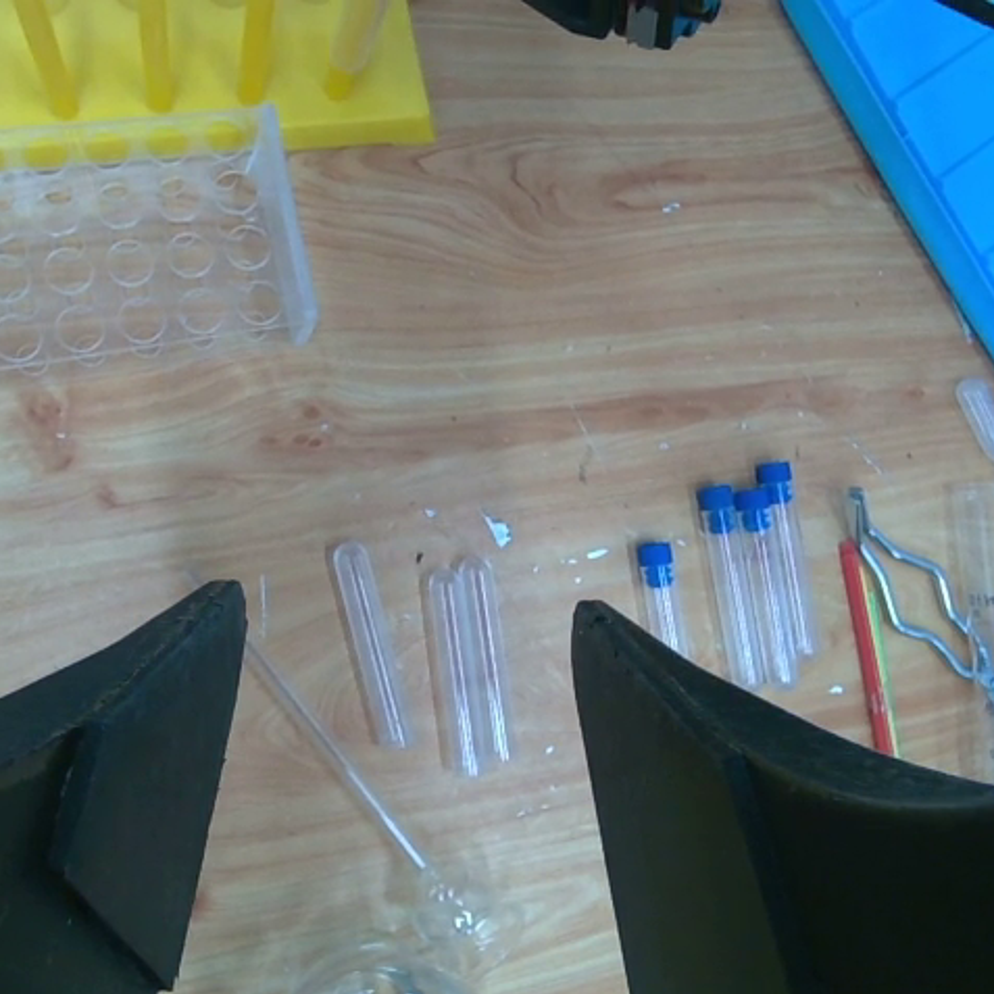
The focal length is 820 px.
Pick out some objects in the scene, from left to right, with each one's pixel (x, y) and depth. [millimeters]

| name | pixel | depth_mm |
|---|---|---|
| clear glass test tube | [384, 697] | 301 |
| clear plastic pipette | [457, 911] | 301 |
| clear glass test tube | [461, 701] | 305 |
| clear glass test tube | [476, 576] | 308 |
| clear glass test tube | [655, 561] | 319 |
| clear glass test tube | [740, 636] | 336 |
| clear glass test tube | [763, 557] | 340 |
| clear glass test tube | [776, 478] | 338 |
| red stick | [882, 730] | 347 |

